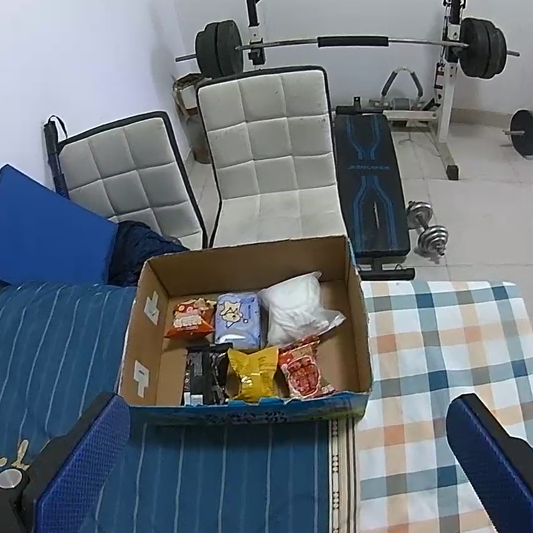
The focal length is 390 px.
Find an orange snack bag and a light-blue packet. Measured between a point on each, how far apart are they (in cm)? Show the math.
Orange snack bag: at (190, 319), depth: about 59.8 cm
Light-blue packet: at (238, 320), depth: about 60.5 cm
Difference in the image plane: about 7.7 cm
Depth difference = 60.5 - 59.8 = 0.7 cm
Straight-line distance = sqrt(difference in the image plane^2 + depth difference^2) = sqrt(7.7^2 + 0.7^2) = 7.7 cm
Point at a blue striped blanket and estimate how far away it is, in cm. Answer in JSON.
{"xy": [190, 516], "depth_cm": 46.4}
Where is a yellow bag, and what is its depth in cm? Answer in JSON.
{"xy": [252, 375], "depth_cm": 53.0}
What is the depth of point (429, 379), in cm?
54.1
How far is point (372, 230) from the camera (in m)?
1.546
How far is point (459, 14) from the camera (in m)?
1.361
